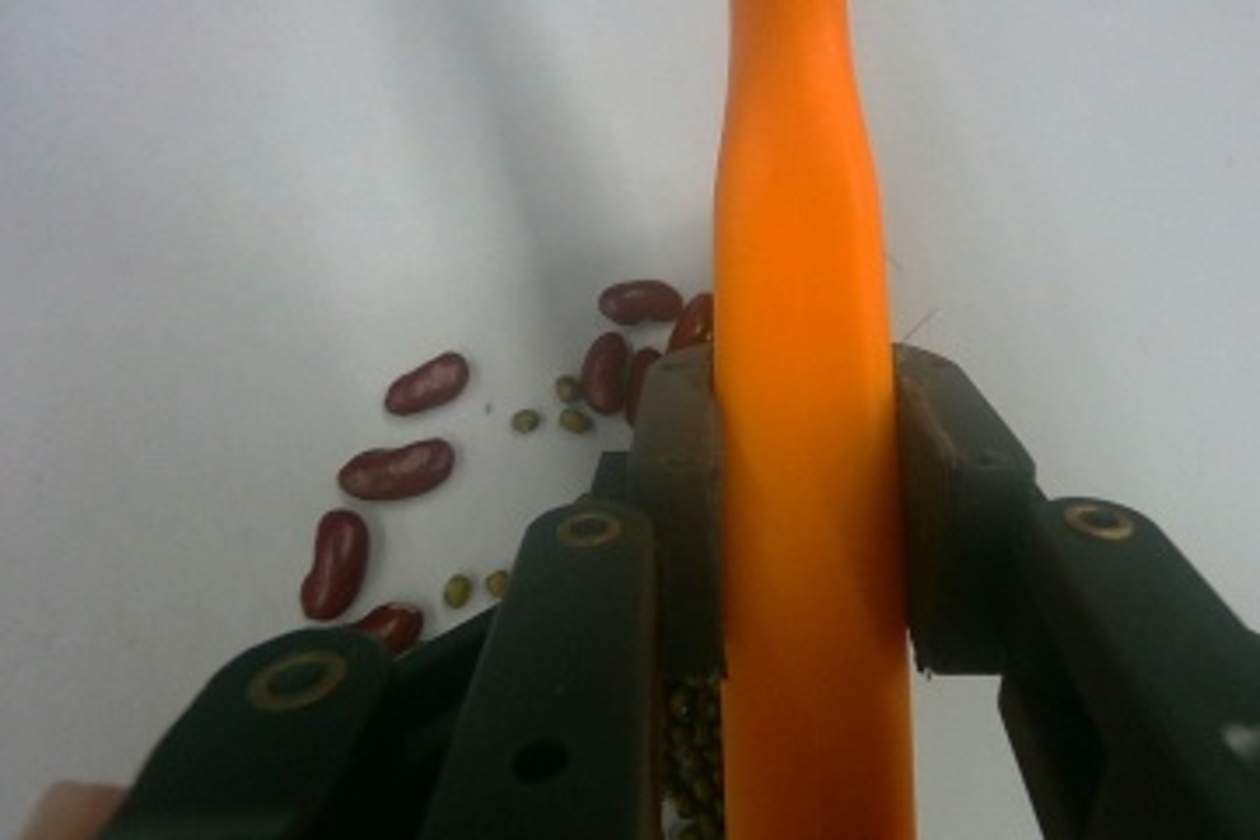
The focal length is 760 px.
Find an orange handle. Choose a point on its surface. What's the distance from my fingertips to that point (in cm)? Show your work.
Where the fingertips would meet: pixel (801, 464), depth ≈ 11.2 cm
Orange handle: pixel (817, 719), depth ≈ 7.8 cm
Ahead = object depth − fingertip depth = 7.8 − 11.2 = -3.4 cm
Right of the fingertips ≈ -0.1 cm
Down from the fingertips ≈ 2.4 cm
Distance = √(ahead² + right² + down²) = √((-3.4)² + (-0.1)² + 2.4²) = 4.2 cm
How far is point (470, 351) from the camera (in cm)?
13.8
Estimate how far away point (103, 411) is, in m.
0.12
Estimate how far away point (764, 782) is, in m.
0.08
